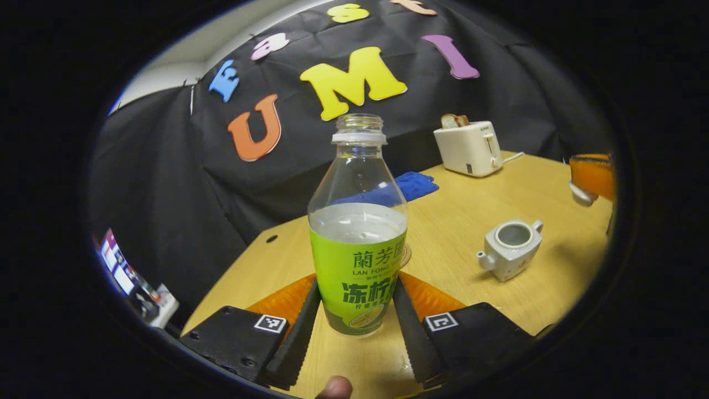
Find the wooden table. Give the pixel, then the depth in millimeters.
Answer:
(470, 199), 340 millimeters

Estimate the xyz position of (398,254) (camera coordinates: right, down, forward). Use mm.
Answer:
(26, 35, 97)

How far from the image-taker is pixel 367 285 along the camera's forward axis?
9.4 cm

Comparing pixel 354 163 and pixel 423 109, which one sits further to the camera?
pixel 423 109

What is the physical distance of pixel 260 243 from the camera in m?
0.58

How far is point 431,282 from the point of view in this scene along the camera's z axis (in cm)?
20.2

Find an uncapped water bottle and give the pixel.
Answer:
(357, 233)

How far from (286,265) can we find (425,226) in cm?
33.0

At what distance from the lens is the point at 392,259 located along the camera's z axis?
9.4 centimetres

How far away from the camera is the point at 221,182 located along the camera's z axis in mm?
646

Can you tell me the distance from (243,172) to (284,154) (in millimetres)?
220

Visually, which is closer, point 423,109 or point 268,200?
point 423,109

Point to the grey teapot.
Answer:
[510,248]

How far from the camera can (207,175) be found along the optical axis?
2.058 feet

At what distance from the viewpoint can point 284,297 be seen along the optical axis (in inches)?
3.78

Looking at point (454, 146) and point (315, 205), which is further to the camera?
point (454, 146)

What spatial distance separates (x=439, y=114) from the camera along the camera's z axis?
0.52 meters

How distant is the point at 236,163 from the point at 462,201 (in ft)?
2.72

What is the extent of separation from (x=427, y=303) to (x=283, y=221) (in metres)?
0.72

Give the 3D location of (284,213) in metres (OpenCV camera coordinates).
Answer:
(-0.295, 0.056, 0.698)
